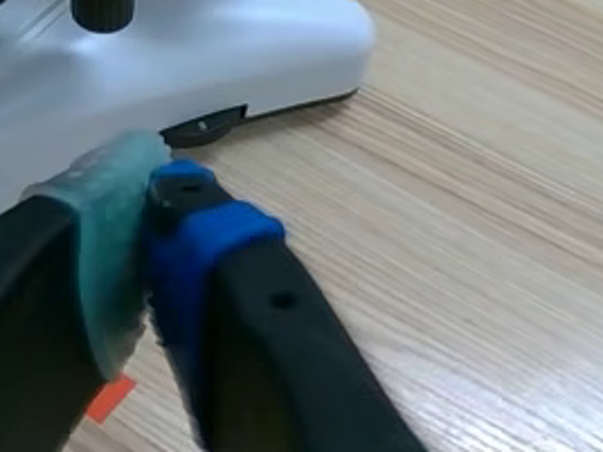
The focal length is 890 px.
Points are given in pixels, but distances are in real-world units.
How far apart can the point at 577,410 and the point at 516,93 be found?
163mm

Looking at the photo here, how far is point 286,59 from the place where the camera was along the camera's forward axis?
1.202ft

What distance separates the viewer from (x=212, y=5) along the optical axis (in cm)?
35.2

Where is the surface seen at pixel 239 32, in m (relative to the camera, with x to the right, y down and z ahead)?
(-0.026, -0.079, 0.354)

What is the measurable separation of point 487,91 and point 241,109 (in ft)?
0.43

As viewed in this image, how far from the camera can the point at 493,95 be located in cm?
43.3

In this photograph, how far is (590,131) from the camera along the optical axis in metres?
0.43

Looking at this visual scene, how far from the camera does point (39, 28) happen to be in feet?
1.03

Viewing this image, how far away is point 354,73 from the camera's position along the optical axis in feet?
1.28

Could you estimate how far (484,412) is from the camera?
339 mm

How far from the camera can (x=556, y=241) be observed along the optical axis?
0.39 m

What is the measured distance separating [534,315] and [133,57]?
0.624 feet

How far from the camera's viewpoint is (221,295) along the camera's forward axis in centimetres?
9.8

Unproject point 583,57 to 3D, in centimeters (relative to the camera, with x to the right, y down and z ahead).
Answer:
(14.4, -8.7, 46.2)

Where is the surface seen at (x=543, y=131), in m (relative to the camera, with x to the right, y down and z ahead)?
(0.114, -0.045, 0.426)
